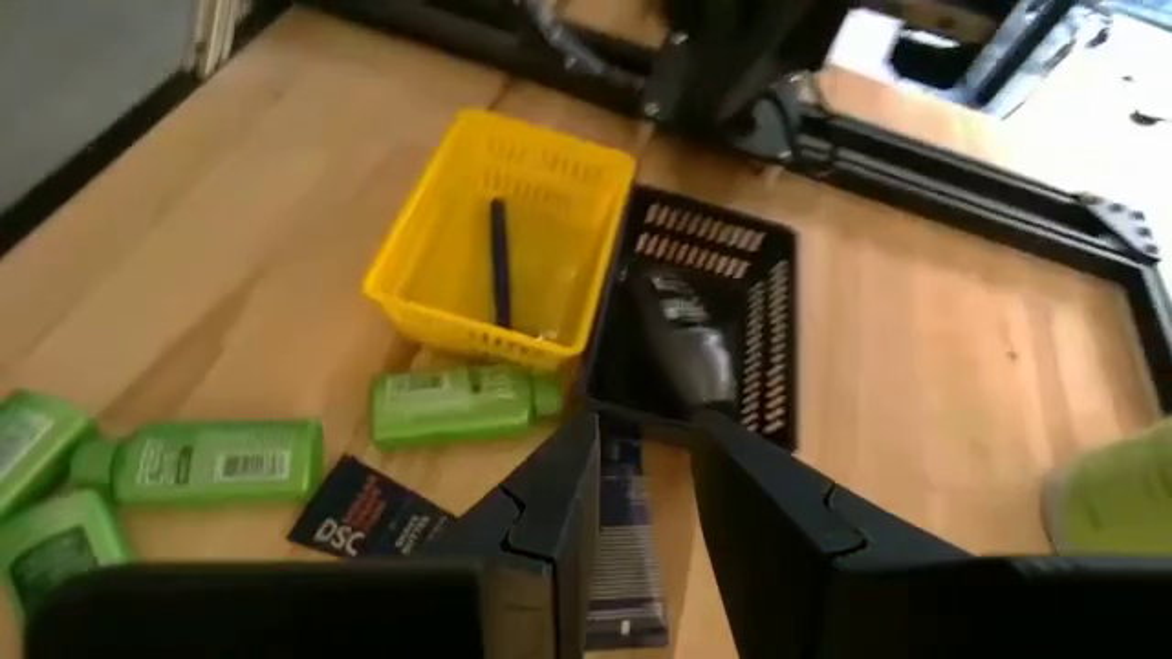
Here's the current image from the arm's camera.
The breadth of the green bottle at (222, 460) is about 1.4 in.
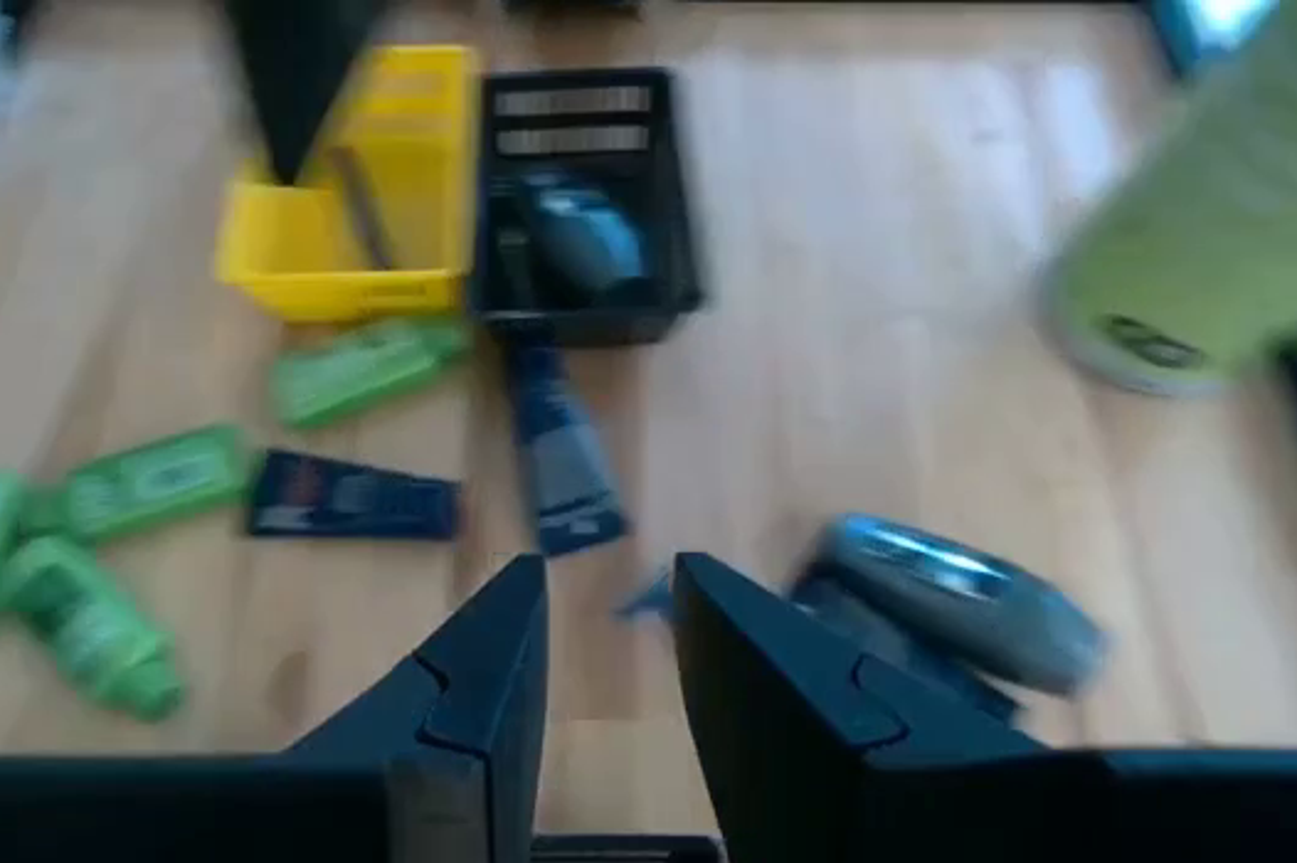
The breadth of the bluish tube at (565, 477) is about 1.5 in.
